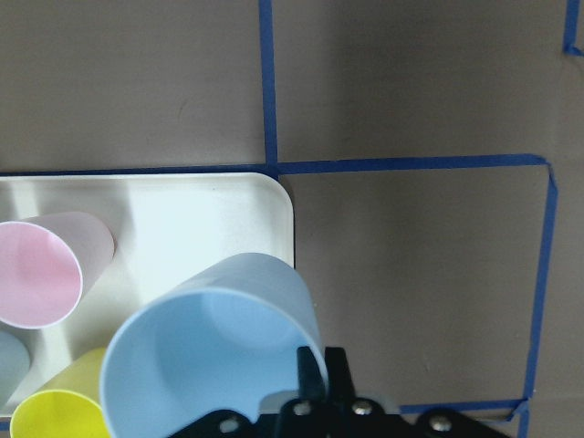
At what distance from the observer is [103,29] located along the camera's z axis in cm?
32.1

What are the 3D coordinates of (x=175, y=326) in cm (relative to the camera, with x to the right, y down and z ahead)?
(-5.1, 4.6, 18.3)

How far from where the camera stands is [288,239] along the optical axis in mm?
360

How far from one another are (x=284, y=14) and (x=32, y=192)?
247mm

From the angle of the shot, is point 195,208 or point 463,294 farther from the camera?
point 463,294

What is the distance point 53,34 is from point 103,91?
0.177ft

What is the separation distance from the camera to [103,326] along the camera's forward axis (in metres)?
0.376

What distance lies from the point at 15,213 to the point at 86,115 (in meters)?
0.103

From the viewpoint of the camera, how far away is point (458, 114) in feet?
1.131

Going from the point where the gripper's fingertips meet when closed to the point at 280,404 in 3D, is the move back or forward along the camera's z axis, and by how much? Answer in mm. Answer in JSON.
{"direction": "back", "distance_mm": 33}

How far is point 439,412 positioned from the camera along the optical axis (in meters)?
0.108

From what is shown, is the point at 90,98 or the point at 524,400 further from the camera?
the point at 524,400

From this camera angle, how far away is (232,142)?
0.344 metres

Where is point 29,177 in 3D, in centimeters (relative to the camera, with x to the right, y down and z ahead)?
(-21.4, -3.5, 34.2)

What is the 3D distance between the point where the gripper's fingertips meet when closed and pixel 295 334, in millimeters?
46

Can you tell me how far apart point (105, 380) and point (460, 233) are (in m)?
0.311

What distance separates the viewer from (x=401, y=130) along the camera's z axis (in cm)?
34.6

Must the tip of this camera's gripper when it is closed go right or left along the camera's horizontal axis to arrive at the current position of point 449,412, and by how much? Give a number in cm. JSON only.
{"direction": "right", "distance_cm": 2.7}

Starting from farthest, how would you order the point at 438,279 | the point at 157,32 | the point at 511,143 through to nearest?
the point at 438,279 > the point at 511,143 > the point at 157,32

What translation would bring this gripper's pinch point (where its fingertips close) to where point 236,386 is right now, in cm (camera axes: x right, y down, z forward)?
(-3.8, 1.5, 2.5)

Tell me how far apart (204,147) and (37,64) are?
0.140 meters

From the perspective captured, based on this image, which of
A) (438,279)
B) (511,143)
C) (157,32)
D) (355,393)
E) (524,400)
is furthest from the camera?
(524,400)

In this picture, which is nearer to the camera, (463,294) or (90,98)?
(90,98)

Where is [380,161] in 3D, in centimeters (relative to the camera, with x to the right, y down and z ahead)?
(7.1, -5.0, 35.1)

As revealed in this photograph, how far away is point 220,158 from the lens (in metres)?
0.346

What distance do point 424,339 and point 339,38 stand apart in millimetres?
273

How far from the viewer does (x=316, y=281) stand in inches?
14.75
